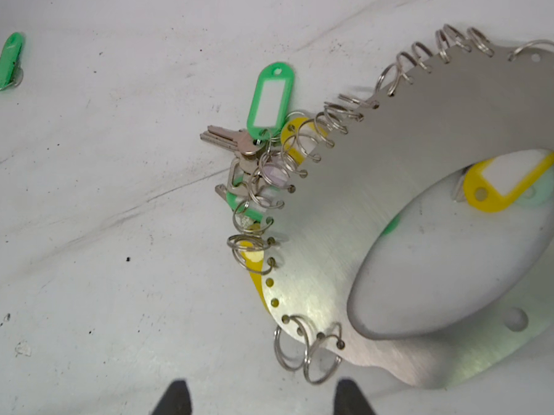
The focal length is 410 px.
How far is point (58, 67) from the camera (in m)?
0.313
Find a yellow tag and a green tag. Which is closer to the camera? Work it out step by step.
Yellow tag: pixel (514, 171), depth ≈ 19.0 cm
Green tag: pixel (275, 81), depth ≈ 24.5 cm
Comparison: 19.0 < 24.5
Answer: yellow tag
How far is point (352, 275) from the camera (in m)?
0.202
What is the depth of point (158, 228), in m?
0.249
